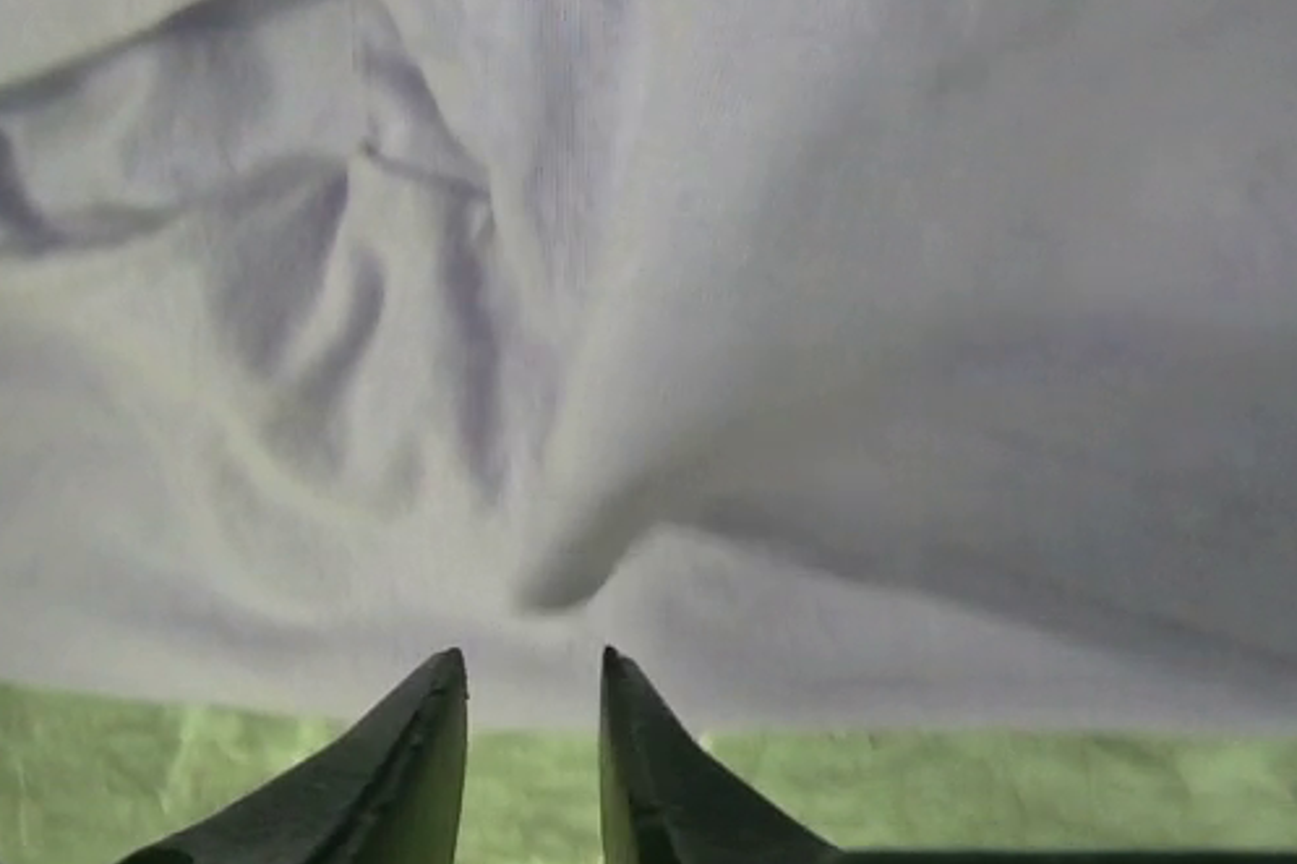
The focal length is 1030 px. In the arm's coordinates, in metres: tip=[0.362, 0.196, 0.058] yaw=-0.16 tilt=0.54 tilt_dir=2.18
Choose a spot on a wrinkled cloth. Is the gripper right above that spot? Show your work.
Wrinkled cloth: at (849, 324)
Going straight down, the gripper lands at: (621, 556)
Offset right in the image: about 0.035 m
Offset up in the image: about 0.047 m
Image right, in the arm's axes = (cos(yaw), sin(yaw)) = (cos(-0.16), sin(-0.16)) = (0.987, -0.159)
Image up, in the arm's axes = (-sin(yaw), cos(yaw)) = (0.159, 0.987)
Move = offset right * image right + offset up * image up = 0.035 * (0.987, -0.159) + 0.047 * (0.159, 0.987) = (0.042, 0.041) m
Goal = tip + move = (0.362, 0.196) + (0.042, 0.041) = (0.404, 0.237) m
Length of the move = sqrt(0.042^2 + 0.041^2) = 0.059 m
Lined up (within 0.02 m)? 0.059 >= 0.02, so no
